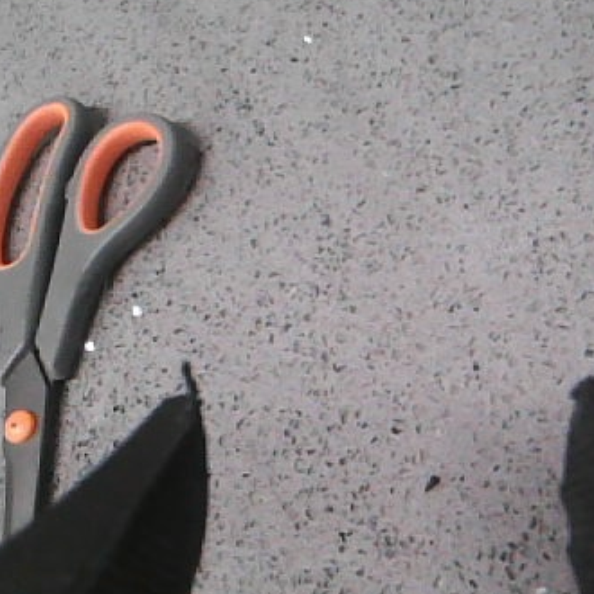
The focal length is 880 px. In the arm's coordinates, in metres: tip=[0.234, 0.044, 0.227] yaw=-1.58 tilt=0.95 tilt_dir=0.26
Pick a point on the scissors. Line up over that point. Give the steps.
Scissors: pixel (49, 287)
Going straight down, the gripper lands at: (571, 575)
Error right in the picture ~ -0.156 m
Error up in the picture ~ 0.099 m
Picture right, in the arm's axes = (cos(yaw), sin(yaw)) = (cos(-1.58), sin(-1.58)) = (-0.009, -1.000)
Picture up, in the arm's axes = (-sin(yaw), cos(yaw)) = (1.000, -0.009)
Move = error right * picture right + error up * picture up = -0.156 * (-0.009, -1.000) + 0.099 * (1.000, -0.009) = (0.100, 0.155) m
Goal = tip + move = (0.234, 0.044) + (0.100, 0.155) = (0.334, 0.199) m
Distance to move = sqrt(0.100**2 + 0.155**2) = 0.184 m
Lined up already (within 0.02 m)? 0.184 >= 0.02, so no
